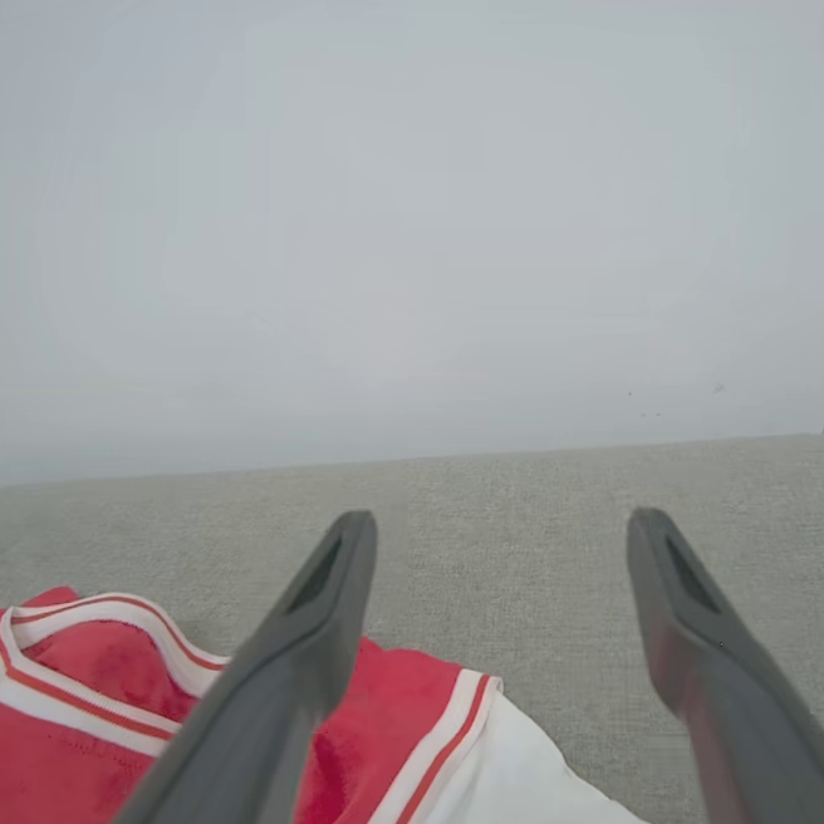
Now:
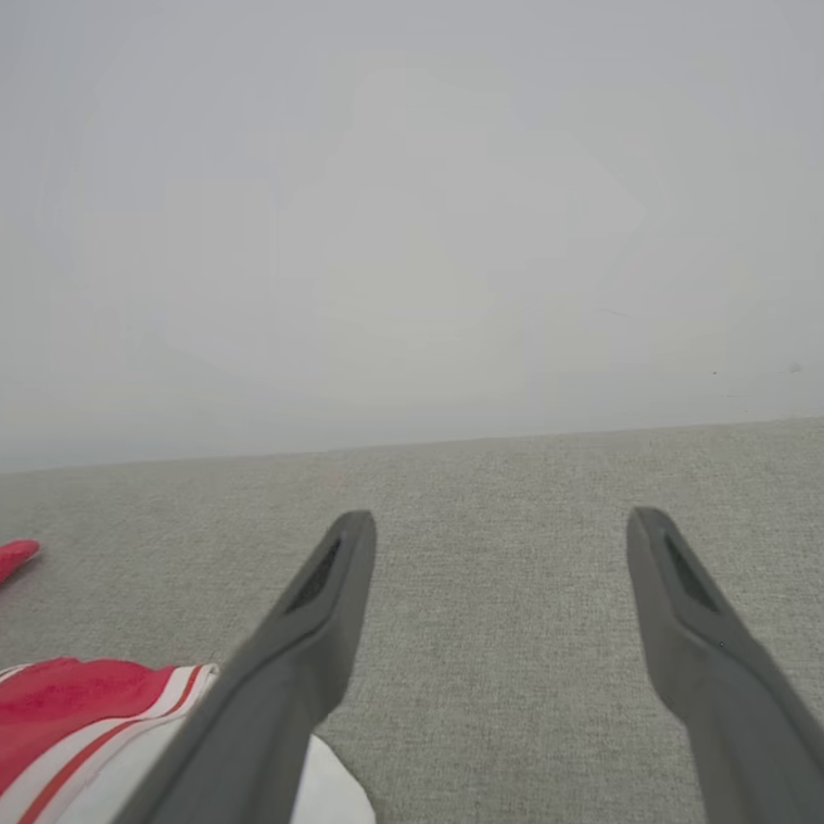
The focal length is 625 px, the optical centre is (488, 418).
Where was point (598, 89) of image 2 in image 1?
[533, 138]
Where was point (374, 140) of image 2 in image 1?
[327, 178]
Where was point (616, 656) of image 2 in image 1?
[530, 659]
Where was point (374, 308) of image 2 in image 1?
[329, 332]
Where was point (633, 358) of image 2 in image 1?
[571, 379]
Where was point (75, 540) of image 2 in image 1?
[43, 558]
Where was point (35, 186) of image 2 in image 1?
out of view
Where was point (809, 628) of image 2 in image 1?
hidden
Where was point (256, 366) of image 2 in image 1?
[215, 385]
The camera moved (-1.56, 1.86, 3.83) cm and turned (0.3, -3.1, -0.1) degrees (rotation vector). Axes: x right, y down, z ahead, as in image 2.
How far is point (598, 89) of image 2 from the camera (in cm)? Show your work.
In image 1: (533, 138)
Lens distortion: small
Corrected for the turn = (533, 138) rotated by (-0.3, 3.1, 0.1) degrees = (568, 141)
Parallax in y = 141 − 89 = 52 px
Pixels from centre = 141 − 418 = -277 px
Depth = (focal length × move down − pixels from centre × move ahead) ÷ parallax = (625 × 1.86 − (-277) × 3.83) ÷ 52 = (1162.5 − (-1060.91)) ÷ 52 = 2223.41 ÷ 52 = 42.8 cm
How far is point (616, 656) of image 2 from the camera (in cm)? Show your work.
In image 1: (530, 659)
Lens distortion: small
Corrected for the turn = (530, 659) rotated by (-0.3, 3.1, 0.1) degrees = (564, 664)
Parallax in x = 564 − 616 = -52 px
Pixels from centre = 564 − 488 = 76 px
Depth = (focal length × move right − pixels from centre × move ahead) ÷ parallax = (625 × (-1.56) − 76 × 3.83) ÷ (-52) = (-975 − 291.08) ÷ (-52) = -1266.08 ÷ (-52) = 24.3 cm
